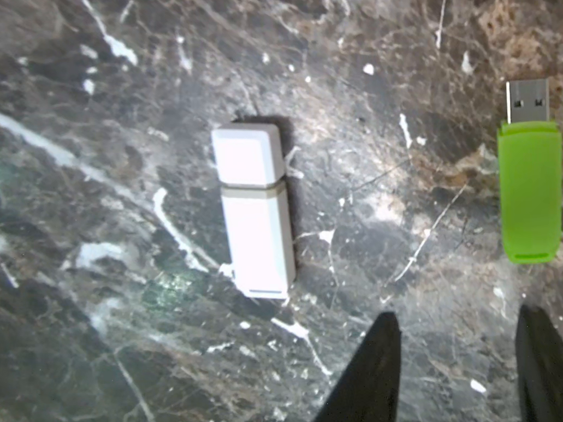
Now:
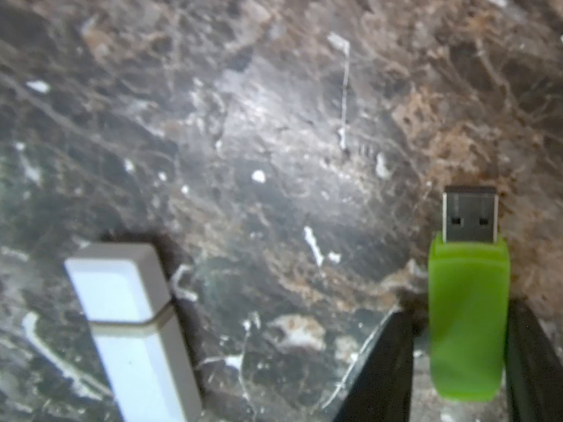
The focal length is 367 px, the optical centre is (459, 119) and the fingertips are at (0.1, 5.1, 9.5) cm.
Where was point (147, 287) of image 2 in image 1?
[274, 156]
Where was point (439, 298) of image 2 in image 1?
[506, 166]
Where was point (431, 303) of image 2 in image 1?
[500, 173]
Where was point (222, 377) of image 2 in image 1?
[314, 250]
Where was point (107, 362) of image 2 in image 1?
[229, 224]
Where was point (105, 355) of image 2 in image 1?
[229, 216]
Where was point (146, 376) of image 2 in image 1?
[265, 234]
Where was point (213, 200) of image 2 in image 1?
[330, 89]
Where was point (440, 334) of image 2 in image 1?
[506, 198]
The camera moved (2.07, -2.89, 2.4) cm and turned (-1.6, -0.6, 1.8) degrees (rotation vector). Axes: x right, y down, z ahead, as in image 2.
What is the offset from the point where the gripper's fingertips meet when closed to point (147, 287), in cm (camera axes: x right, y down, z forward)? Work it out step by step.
Match in image 1: (274, 156)
Lens distortion: small
Without the rotation = (274, 156) rotated by (1.6, 0.6, -1.8) degrees = (280, 151)
Shift in y = 151 − 287 = -136 px
Pixels from centre = 151 − 119 = 32 px
Depth = (focal length × move down − pixels from centre × move ahead) ÷ shift = (367 × (-2.89) − 32 × 2.4) ÷ (-136) = (-1060.63 − 76.8) ÷ (-136) = -1137.43 ÷ (-136) = 8.4 cm
Right of the camera ≈ -7.2 cm
Down from the camera ≈ 3.6 cm
From the fingertips = (right, down, depth) − fingertips = (-7.2, 3.6, 8.4) − (0.1, 5.1, 9.5) = (-7.3, -1.5, -1.1) cm
Between the fingers? no
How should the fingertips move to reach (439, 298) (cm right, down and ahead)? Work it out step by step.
Match in image 1: (506, 166)
Lens distortion: small
Without the rotation = (506, 166) rotated by (1.6, 0.6, -1.8) degrees = (511, 154)
Shift in y = 154 − 298 = -144 px
Pixels from centre = 154 − 119 = 35 px
Depth = (focal length × move down − pixels from centre × move ahead) ÷ shift = (367 × (-2.89) − 35 × 2.4) ÷ (-144) = (-1060.63 − 84) ÷ (-144) = -1144.63 ÷ (-144) = 7.9 cm
Right of the camera ≈ -0.4 cm
Down from the camera ≈ 3.6 cm
From the fingertips = (right, down, depth) − fingertips = (-0.4, 3.6, 7.9) − (0.1, 5.1, 9.5) = (-0.5, -1.5, -1.6) cm
Between the fingers? no
